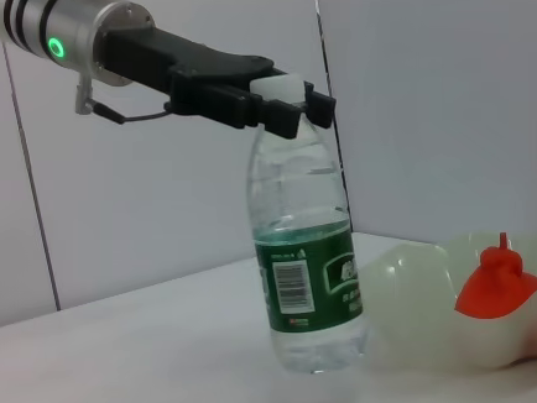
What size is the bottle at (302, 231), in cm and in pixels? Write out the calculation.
Real size ≈ 13.9 cm
Edge pixels: (285, 138), (327, 369)
Size in pixels = √((327 − 285)² + (369 − 138)²) = 235 px
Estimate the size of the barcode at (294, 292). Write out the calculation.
Real size ≈ 3.1 cm
Edge pixels: (289, 262), (298, 313)
Size in pixels = √((298 − 289)² + (313 − 262)²) = 52 px
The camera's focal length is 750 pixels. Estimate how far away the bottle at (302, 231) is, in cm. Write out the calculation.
Distance from the camera = focal length × real size / size in pixels = 750 × 13.9 / 235 = 44.4 cm
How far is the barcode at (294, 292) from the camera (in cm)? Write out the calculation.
Distance from the camera = focal length × real size / size in pixels = 750 × 3.1 / 52 = 44.7 cm
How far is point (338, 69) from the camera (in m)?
1.03
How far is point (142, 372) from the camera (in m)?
0.62
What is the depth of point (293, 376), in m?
0.56
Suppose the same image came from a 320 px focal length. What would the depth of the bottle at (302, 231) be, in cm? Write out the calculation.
Distance from the camera = focal length × real size / size in pixels = 320 × 13.9 / 235 = 18.9 cm
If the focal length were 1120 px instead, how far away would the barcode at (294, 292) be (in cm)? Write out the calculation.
Distance from the camera = focal length × real size / size in pixels = 1120 × 3.1 / 52 = 66.8 cm
